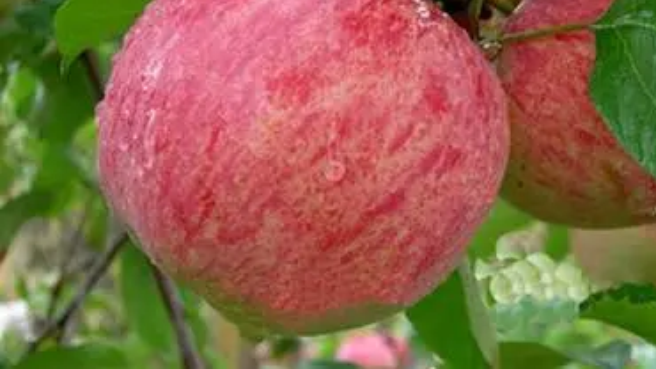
The thin twig at pixel (82, 291) or the red apple at pixel (302, 141): which one is nearer the camera?
Answer:
the red apple
how wide would u say the thin twig at pixel (82, 291) is
Answer:
0.3 centimetres
